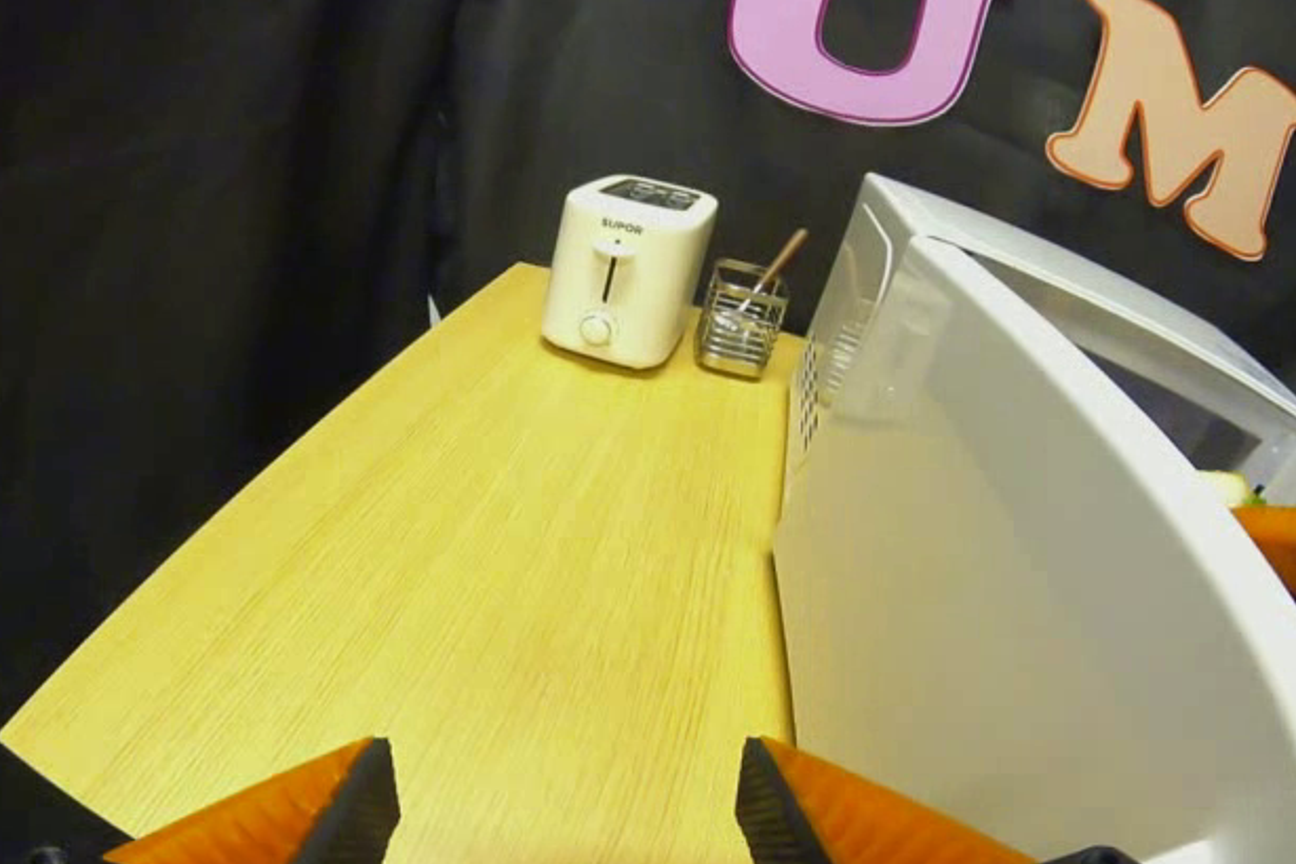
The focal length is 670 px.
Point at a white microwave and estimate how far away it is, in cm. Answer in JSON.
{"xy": [913, 304], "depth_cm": 28.8}
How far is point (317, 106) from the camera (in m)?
0.53
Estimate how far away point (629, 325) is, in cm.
59.5
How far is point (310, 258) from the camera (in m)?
0.64
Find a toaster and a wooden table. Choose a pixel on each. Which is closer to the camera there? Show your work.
Toaster: at (631, 272), depth: about 56.5 cm
Wooden table: at (494, 582), depth: about 38.1 cm
Depths: 38.1 < 56.5
Closer: wooden table
